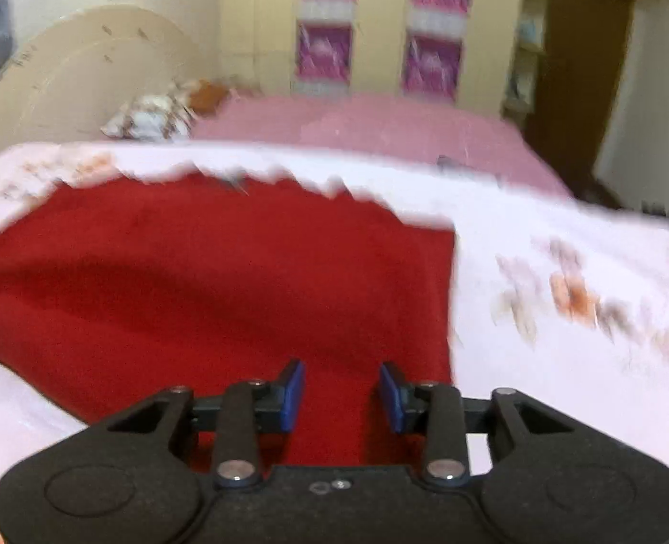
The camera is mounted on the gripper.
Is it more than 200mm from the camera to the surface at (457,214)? yes
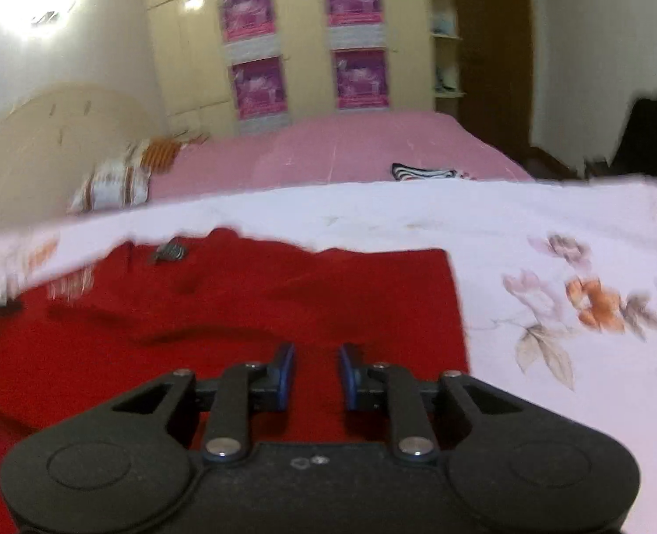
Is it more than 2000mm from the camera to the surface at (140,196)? no
